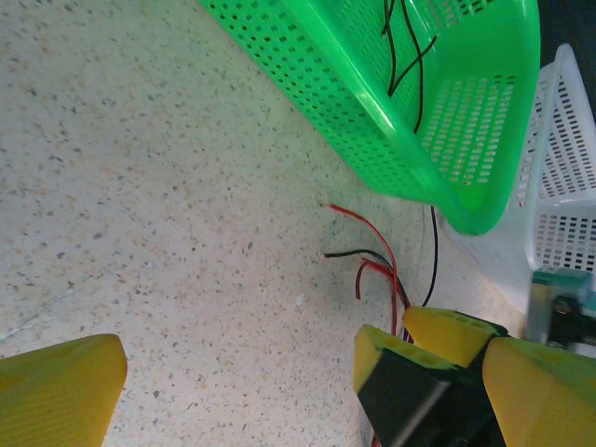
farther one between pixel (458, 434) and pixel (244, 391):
pixel (244, 391)
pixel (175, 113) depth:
21.2 centimetres
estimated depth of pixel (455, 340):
25.7 centimetres
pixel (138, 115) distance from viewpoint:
19.8 centimetres
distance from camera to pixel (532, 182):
32.6 centimetres
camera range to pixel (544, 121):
34.7 centimetres
